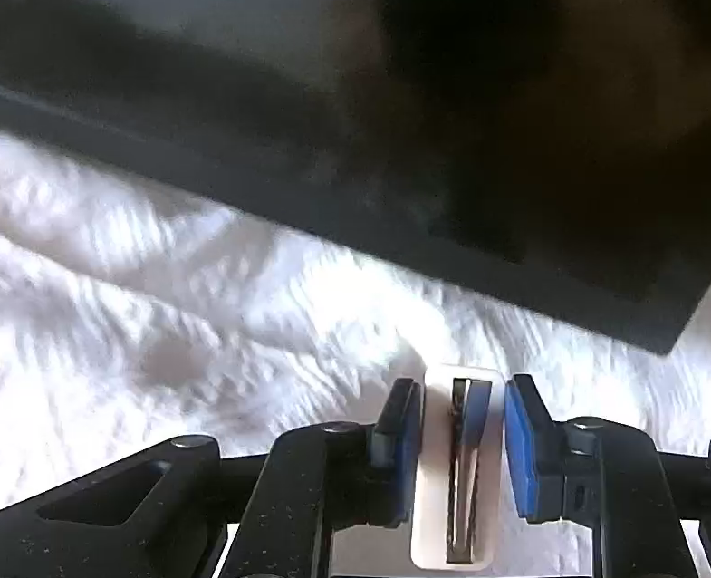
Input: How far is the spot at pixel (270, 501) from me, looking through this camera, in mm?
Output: 81
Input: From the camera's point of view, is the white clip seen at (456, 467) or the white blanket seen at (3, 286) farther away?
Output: white blanket
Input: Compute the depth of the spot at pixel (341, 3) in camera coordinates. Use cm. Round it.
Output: 23
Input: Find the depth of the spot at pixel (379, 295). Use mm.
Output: 333
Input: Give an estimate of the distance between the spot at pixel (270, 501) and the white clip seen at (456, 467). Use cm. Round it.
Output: 7
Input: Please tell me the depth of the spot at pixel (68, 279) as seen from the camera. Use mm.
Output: 265
